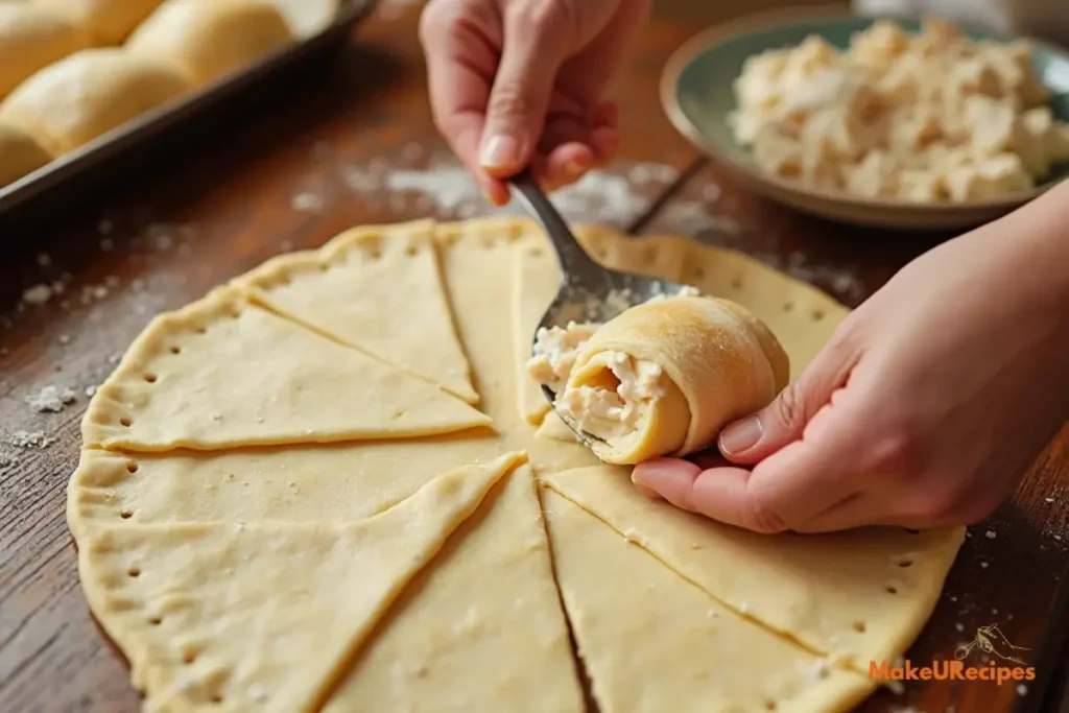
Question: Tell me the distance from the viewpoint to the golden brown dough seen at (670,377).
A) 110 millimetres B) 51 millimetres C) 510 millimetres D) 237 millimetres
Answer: C

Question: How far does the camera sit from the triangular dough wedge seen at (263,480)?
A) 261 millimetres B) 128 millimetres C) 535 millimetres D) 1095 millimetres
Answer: C

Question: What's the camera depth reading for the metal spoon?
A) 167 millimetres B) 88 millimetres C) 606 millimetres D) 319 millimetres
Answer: C

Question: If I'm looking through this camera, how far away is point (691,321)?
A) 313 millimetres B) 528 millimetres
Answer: B

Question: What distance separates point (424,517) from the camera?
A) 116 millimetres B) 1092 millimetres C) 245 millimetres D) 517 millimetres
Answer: D

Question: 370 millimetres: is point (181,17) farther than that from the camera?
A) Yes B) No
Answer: A

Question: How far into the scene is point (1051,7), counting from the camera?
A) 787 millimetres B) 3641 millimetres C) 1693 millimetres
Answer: A

